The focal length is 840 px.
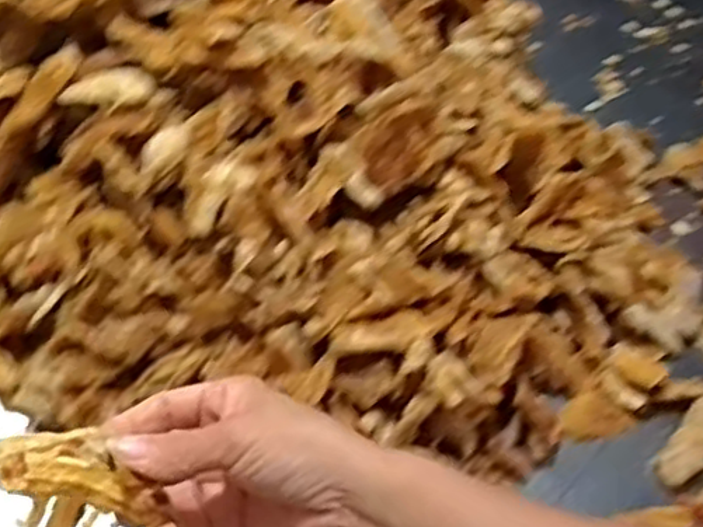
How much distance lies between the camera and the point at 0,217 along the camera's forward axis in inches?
17.95

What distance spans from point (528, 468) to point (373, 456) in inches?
7.03

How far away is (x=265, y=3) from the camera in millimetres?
521

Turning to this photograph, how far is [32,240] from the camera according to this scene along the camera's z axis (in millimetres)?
450

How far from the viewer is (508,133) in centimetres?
56.2

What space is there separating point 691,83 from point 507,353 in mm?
389

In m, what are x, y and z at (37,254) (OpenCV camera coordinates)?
(-0.174, -0.006, 0.450)

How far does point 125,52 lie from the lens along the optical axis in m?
0.481

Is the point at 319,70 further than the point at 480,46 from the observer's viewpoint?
No

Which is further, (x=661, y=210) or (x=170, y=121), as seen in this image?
(x=661, y=210)

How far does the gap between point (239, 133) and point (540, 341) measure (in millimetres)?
212

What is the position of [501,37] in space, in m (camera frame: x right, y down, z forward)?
(0.119, -0.184, 0.671)

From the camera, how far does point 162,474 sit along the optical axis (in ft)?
1.075

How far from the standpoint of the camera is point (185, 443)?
33.0cm

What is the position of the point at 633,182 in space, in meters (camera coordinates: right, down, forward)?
(0.198, -0.061, 0.618)

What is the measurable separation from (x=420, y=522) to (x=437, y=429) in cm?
12.9

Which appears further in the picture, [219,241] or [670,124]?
[670,124]

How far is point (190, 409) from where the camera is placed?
35.4cm

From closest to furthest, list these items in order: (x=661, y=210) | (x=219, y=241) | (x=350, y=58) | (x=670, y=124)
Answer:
1. (x=219, y=241)
2. (x=350, y=58)
3. (x=661, y=210)
4. (x=670, y=124)

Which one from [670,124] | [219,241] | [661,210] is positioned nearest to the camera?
[219,241]

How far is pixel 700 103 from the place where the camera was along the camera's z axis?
0.713 m

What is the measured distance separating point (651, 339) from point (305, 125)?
0.243 m

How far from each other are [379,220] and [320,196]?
0.046m
